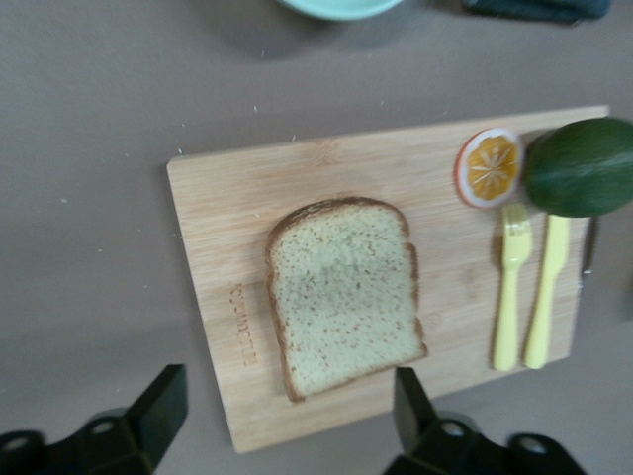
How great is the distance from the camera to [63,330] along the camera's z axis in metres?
0.257

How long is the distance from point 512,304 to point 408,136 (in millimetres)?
177

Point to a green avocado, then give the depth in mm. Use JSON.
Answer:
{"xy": [583, 166], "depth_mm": 242}

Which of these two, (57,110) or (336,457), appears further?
(336,457)

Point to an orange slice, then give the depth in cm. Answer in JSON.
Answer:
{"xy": [490, 166], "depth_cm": 28.0}

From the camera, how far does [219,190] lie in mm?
241

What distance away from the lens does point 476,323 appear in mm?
331

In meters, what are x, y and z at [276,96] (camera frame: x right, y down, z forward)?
(-0.027, -0.092, 0.246)

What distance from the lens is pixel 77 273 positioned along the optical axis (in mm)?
249

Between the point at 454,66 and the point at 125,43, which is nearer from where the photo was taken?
the point at 125,43

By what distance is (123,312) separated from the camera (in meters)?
0.264

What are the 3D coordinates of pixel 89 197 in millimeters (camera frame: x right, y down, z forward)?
(-143, -26, 237)

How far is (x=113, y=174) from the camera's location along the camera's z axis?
0.775 ft

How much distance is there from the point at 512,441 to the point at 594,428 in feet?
1.541

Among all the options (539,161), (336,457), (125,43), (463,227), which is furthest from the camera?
(336,457)

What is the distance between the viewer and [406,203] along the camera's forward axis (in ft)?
0.913

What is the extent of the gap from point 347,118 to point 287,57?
55 mm

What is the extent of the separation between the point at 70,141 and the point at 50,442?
221 millimetres

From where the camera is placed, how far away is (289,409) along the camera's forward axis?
0.310 m
